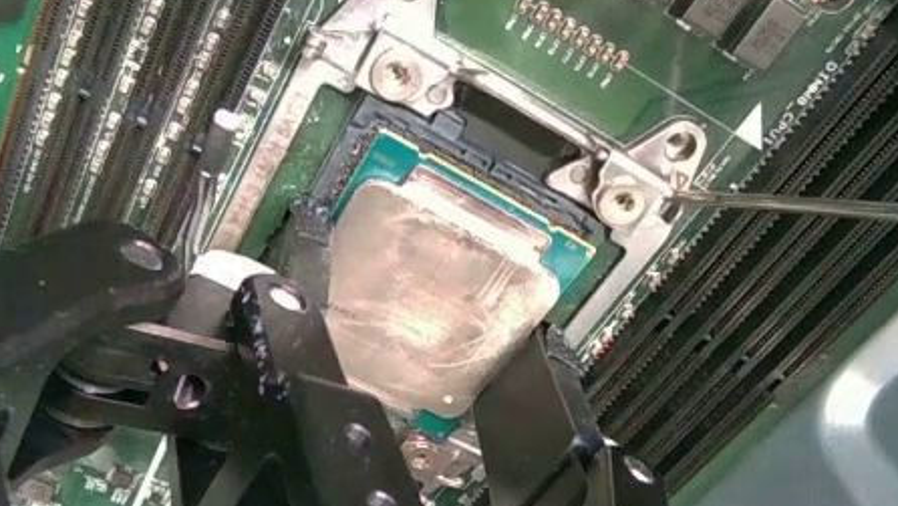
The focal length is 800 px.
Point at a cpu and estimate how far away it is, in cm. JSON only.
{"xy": [435, 281], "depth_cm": 14.1}
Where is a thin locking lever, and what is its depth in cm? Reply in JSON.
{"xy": [856, 214], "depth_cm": 11.0}
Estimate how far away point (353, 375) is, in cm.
15.1
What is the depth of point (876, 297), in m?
0.160
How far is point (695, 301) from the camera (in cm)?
15.8
